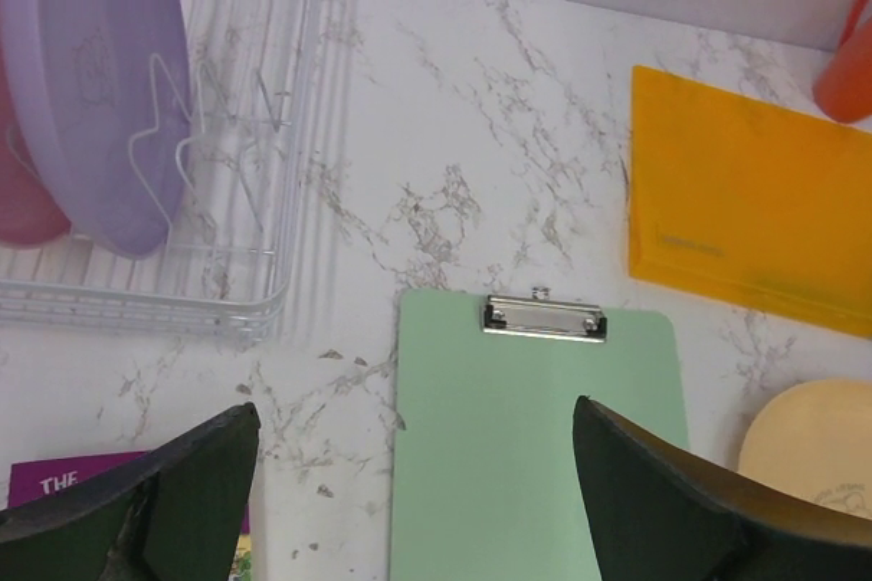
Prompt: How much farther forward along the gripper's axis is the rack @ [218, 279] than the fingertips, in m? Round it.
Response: roughly 0.21 meters

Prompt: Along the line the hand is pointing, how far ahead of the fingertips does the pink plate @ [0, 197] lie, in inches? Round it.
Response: roughly 7 inches

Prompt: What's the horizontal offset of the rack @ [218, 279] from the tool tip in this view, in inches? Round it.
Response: left 5 inches

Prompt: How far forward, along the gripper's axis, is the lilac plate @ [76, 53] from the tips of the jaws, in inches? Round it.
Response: roughly 7 inches

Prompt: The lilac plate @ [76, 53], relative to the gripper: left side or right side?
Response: left

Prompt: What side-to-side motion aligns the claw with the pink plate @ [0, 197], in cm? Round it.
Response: left 24 centimeters

